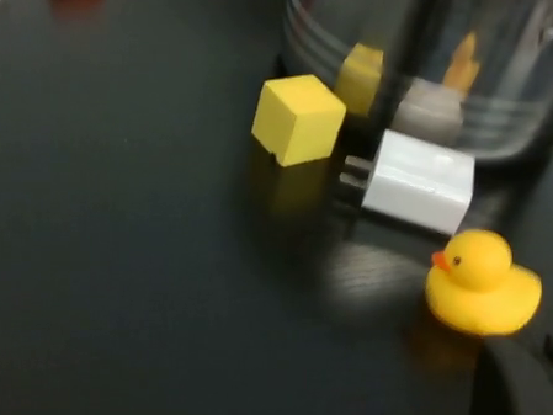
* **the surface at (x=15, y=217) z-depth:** 12.9 in
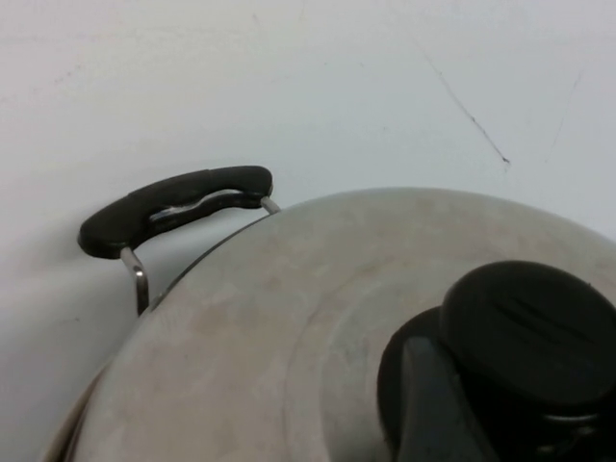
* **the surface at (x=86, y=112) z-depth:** 9.0 in
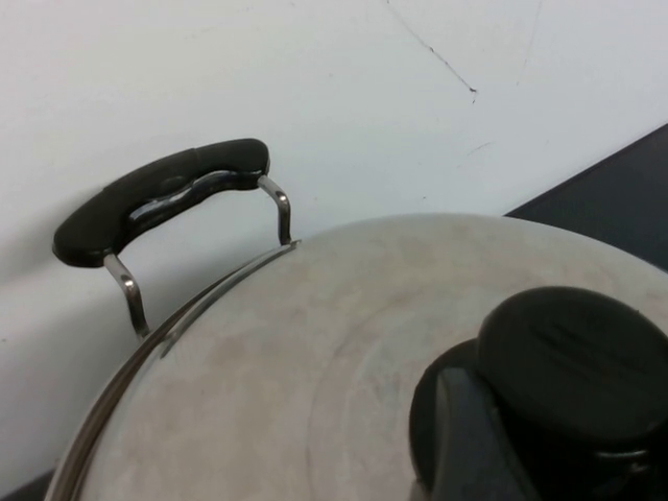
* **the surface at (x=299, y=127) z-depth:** 10.5 in
